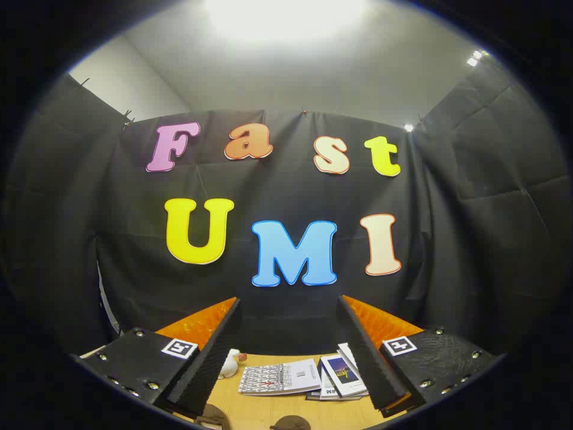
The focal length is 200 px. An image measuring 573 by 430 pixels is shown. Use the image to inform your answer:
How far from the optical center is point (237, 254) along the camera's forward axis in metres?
0.752

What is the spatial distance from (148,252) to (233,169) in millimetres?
595

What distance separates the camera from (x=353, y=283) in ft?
2.381

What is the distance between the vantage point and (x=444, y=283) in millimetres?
551

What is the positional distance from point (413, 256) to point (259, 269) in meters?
0.674

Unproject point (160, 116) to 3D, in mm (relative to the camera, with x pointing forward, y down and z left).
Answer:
(907, -734, 808)

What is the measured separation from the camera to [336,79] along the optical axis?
155.7 centimetres

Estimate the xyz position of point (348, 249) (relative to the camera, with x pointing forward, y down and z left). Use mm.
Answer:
(758, 159, -254)

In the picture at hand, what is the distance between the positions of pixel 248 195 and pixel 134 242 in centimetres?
62.8

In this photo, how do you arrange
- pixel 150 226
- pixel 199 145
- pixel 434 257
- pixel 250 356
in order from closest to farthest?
pixel 250 356 → pixel 434 257 → pixel 150 226 → pixel 199 145

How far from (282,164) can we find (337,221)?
37.1cm

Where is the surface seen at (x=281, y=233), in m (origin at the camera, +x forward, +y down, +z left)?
(0.765, 0.082, 0.020)

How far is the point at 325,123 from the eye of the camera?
3.046ft

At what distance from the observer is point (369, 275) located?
724 mm

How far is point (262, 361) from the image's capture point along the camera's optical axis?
1.751 ft

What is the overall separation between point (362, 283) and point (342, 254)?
0.562 feet

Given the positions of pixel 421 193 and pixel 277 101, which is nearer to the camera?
pixel 421 193

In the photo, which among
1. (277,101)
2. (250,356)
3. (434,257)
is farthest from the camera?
(277,101)

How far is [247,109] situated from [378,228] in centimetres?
98.2

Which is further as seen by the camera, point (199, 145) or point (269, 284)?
point (199, 145)

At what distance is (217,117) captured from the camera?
91.7 cm

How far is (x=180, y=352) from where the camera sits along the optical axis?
0.178 ft

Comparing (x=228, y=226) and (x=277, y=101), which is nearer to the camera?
(x=228, y=226)
